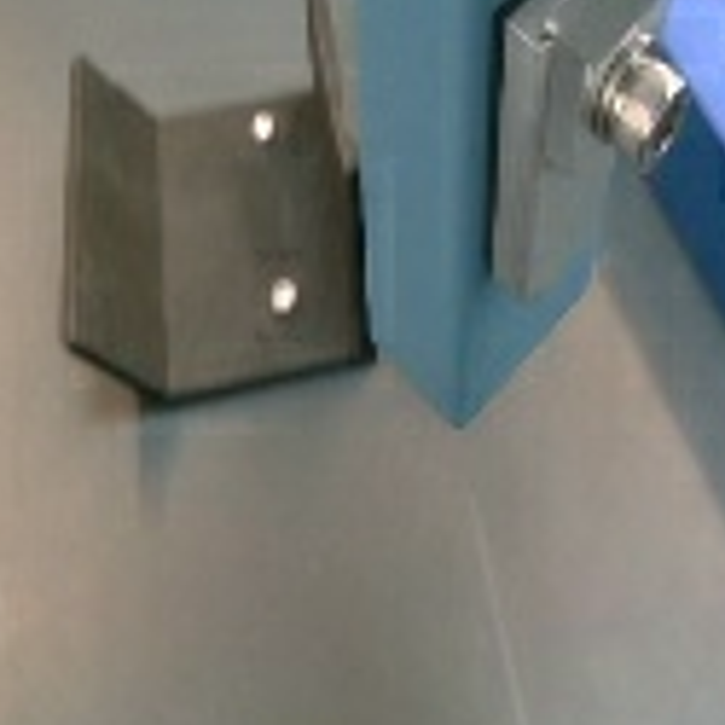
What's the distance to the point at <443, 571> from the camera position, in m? 0.300 m.
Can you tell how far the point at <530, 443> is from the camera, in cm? 32.2 cm.
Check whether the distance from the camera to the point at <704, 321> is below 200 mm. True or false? False.
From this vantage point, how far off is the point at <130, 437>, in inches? 13.1 in.
